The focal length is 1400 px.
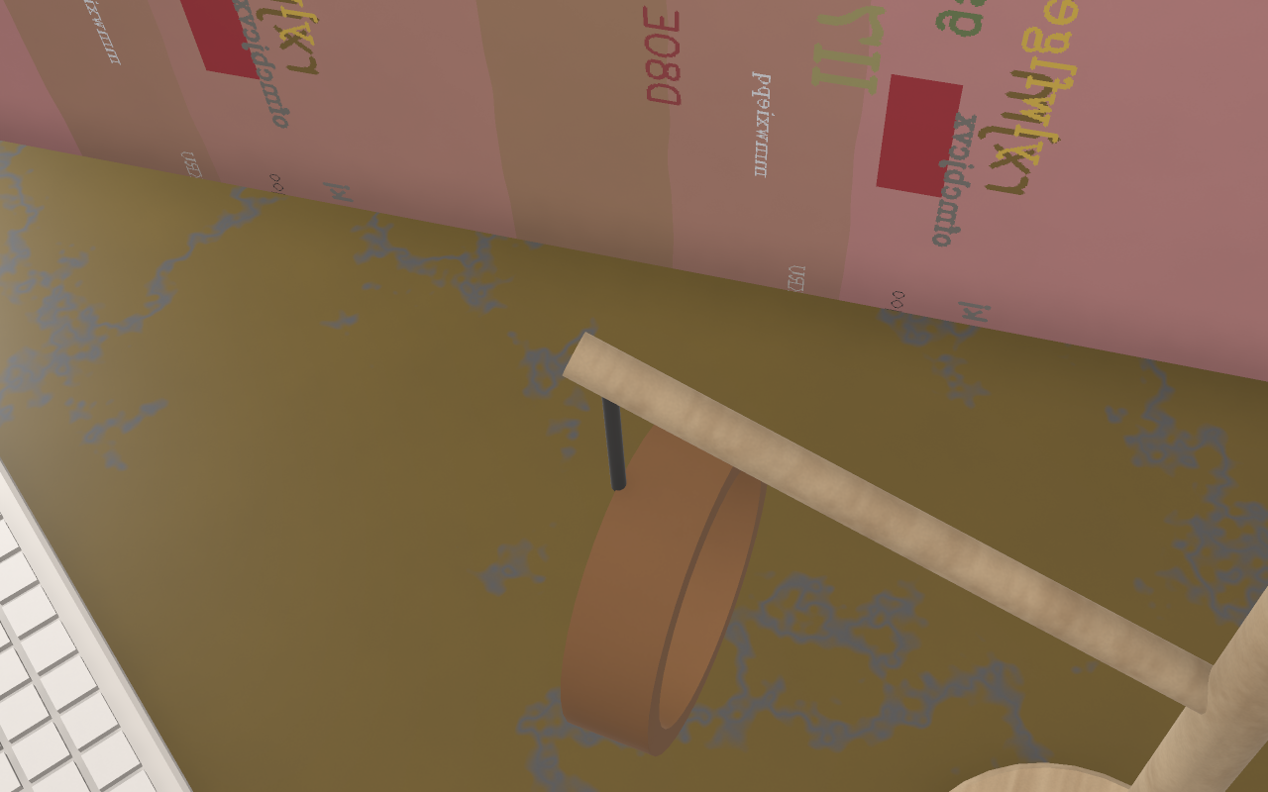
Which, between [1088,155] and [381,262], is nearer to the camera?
[1088,155]

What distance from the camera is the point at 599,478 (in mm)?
586

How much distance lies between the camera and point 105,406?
620mm

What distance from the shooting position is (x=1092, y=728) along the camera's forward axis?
513 mm

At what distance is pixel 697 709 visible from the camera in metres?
0.524

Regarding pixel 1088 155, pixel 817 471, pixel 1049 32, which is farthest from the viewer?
pixel 1088 155

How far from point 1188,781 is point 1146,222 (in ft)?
0.917

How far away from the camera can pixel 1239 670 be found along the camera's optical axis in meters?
0.289

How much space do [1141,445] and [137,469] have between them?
42.6 centimetres

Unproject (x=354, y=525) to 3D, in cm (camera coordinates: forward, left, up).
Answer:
(57.8, 11.6, -5.4)

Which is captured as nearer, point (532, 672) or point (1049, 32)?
point (1049, 32)

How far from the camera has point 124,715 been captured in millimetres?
517

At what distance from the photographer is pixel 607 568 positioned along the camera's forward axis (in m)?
0.338

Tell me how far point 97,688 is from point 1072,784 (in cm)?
35.7

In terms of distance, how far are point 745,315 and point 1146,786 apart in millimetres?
325

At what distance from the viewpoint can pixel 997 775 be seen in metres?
0.490

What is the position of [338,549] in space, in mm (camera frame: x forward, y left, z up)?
(571, 121, -63)

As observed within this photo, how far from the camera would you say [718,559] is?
415 millimetres

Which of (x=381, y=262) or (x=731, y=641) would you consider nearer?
(x=731, y=641)

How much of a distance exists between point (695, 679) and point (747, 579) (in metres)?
0.156

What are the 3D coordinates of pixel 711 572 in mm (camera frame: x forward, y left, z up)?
(416, -23, -53)

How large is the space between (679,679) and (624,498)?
0.271 ft

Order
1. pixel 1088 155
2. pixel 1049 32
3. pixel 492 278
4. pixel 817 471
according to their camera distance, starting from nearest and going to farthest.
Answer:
pixel 817 471 < pixel 1049 32 < pixel 1088 155 < pixel 492 278
